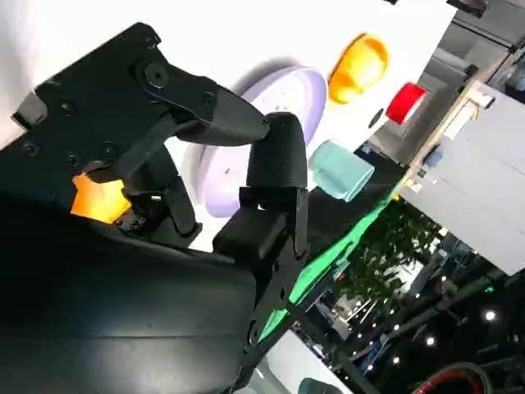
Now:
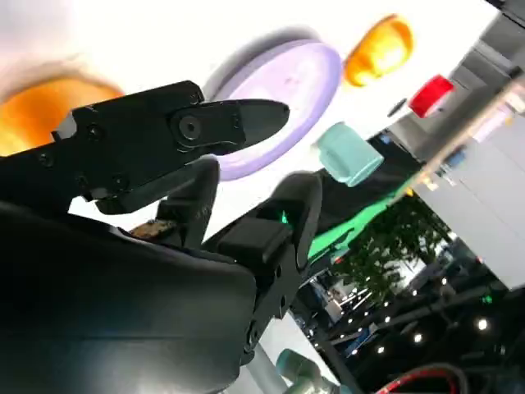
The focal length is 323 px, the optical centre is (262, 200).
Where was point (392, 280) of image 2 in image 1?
[395, 286]
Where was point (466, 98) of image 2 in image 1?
[431, 99]
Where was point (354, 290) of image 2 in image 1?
[358, 303]
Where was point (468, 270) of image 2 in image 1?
[465, 263]
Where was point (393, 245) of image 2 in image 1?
[389, 252]
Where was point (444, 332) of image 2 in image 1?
[454, 330]
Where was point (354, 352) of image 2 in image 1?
[370, 367]
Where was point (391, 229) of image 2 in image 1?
[383, 236]
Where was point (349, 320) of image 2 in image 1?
[359, 335]
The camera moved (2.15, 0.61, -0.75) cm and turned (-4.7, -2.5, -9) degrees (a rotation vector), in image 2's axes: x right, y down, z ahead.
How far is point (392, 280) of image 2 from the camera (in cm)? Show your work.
In image 1: (395, 286)
Lens distortion: small
Without the rotation = (395, 286) rotated by (4.7, 2.5, 9) degrees = (396, 280)
Disparity in x = 396 - 392 = 4 px, too small to triangulate
Depth by eye ≈ 422.0 cm
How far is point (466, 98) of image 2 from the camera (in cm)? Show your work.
In image 1: (431, 99)
Lens distortion: small
Without the rotation = (431, 99) rotated by (4.7, 2.5, 9) degrees = (471, 97)
Disparity in x = 471 - 466 = 5 px, too small to triangulate
Depth by eye ≈ 185.9 cm
